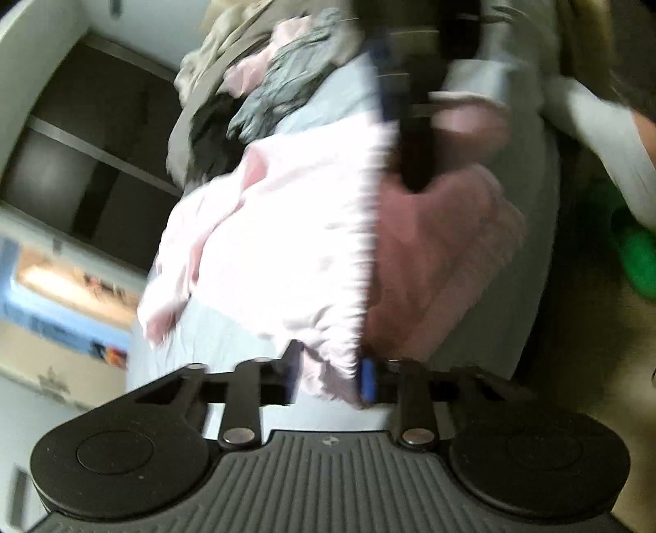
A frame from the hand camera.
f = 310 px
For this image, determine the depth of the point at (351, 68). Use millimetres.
355

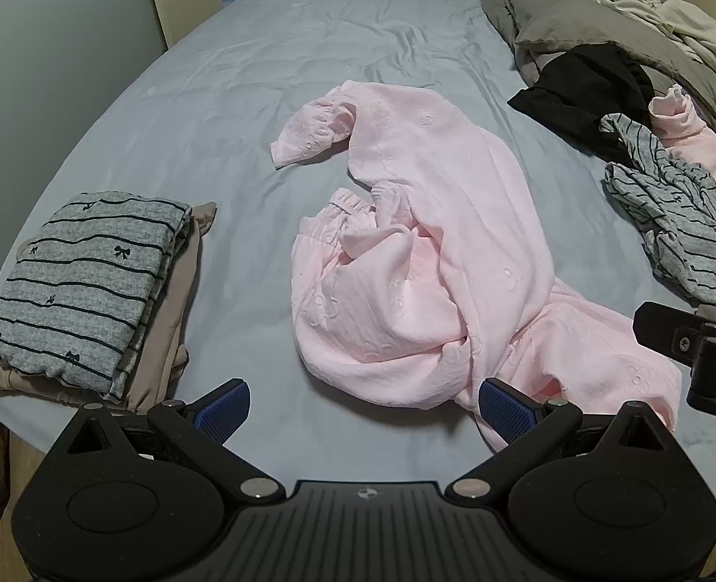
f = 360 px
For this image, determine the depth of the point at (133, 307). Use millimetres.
289

